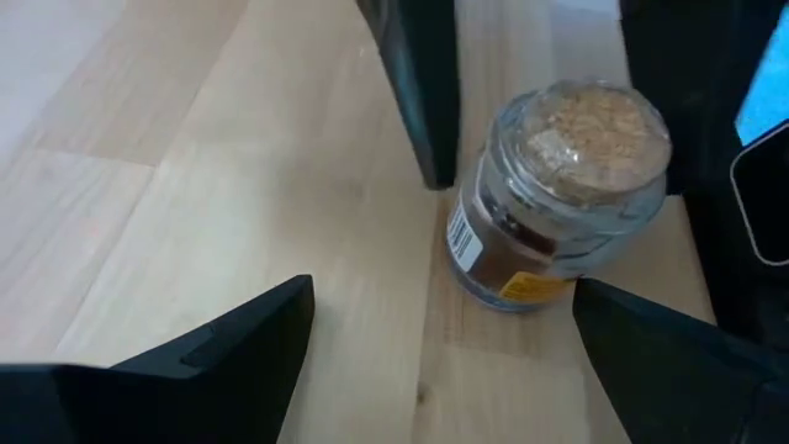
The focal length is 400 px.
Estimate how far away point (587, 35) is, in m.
0.190
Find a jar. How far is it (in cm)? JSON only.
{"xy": [562, 186], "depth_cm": 7.3}
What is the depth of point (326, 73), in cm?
16.0
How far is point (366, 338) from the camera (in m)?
0.111
